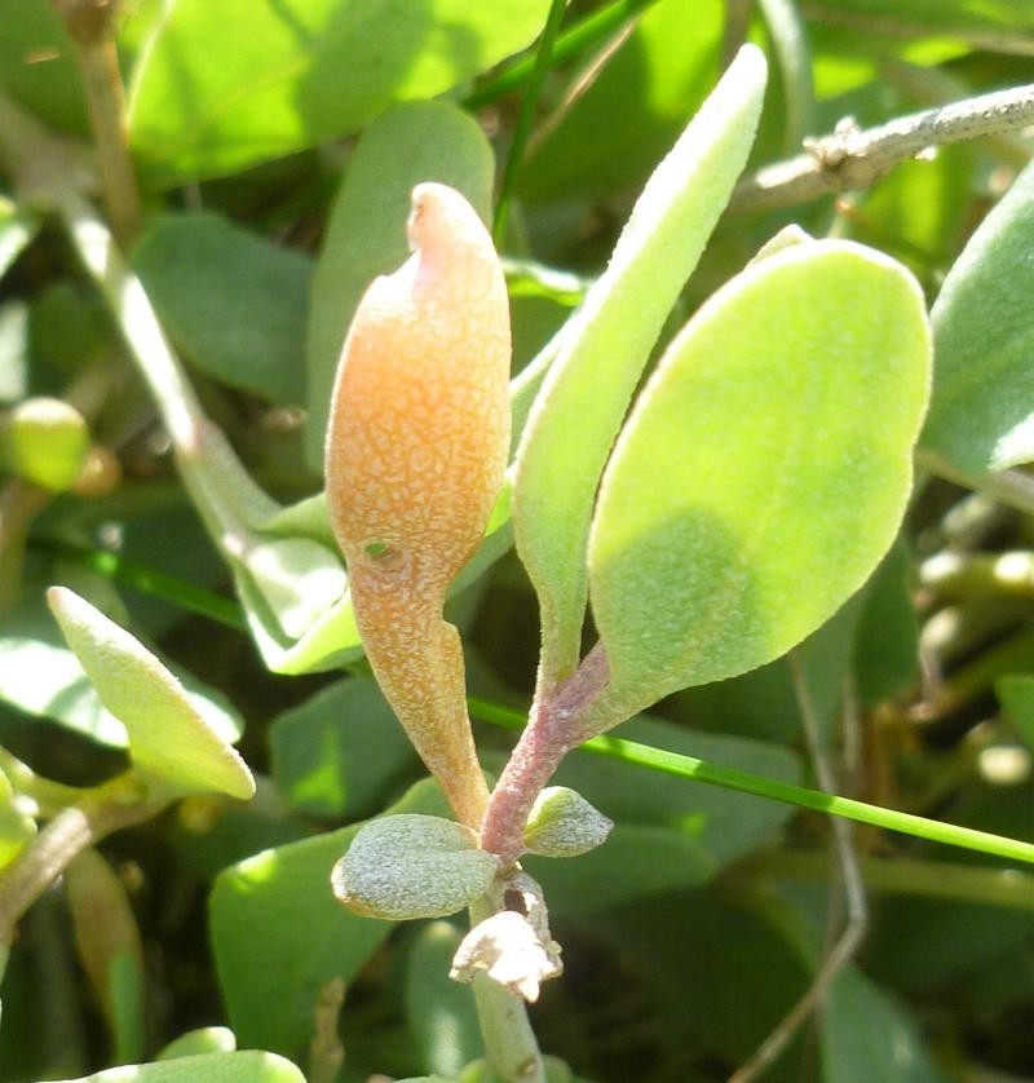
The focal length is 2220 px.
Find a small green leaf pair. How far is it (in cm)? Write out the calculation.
Location: (450, 858)
Edge pixels: (334, 887), (608, 820)
Size in pixels = √((608 - 334)² + (887 - 820)²) = 282 px
True size ≈ 1.0 cm
Distance = focal length · true size / size in pixels = 2220 · 1.0 / 282 = 7.9 cm
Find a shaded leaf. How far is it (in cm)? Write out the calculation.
Location: (229, 301)
Edge pixels: (155, 219), (304, 401)
Size in pixels = √((304 - 155)² + (401 - 219)²) = 235 px
True size ≈ 1.3 cm
Distance = focal length · true size / size in pixels = 2220 · 1.3 / 235 = 12.3 cm
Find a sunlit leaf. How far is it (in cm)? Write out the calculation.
Location: (622, 352)
Edge pixels: (544, 672), (746, 47)
Size in pixels = √((746 - 544)² + (672 - 47)²) = 657 px
True size ≈ 2.3 cm
Distance = focal length · true size / size in pixels = 2220 · 2.3 / 657 = 7.8 cm
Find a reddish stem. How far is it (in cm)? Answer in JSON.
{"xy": [540, 755], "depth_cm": 8.5}
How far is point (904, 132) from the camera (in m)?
0.105
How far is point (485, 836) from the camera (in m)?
0.086
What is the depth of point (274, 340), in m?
0.119
